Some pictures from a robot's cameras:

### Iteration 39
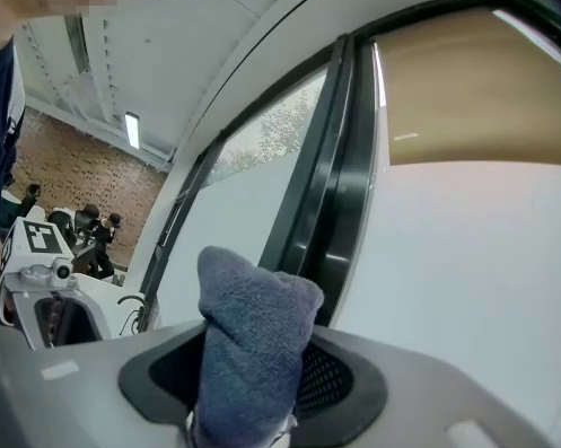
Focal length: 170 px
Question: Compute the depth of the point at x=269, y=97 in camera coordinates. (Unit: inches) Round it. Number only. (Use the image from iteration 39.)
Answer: 50

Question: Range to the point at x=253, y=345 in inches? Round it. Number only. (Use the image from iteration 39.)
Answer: 3


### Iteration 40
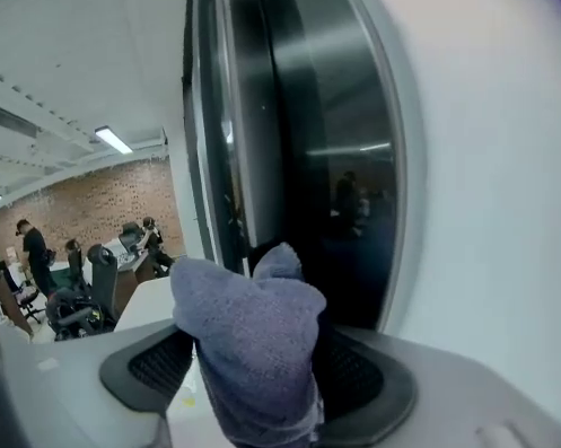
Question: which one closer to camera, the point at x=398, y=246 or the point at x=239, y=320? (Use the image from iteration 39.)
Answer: point at x=239, y=320

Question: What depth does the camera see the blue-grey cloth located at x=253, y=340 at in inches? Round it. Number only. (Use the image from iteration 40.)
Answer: 2

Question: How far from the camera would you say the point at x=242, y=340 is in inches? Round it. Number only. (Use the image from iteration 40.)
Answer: 2

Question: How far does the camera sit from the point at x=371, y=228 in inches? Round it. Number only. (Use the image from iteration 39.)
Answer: 12

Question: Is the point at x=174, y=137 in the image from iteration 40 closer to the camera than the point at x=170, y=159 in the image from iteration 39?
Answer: yes

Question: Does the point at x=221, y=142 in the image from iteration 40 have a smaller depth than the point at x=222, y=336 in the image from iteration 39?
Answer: no

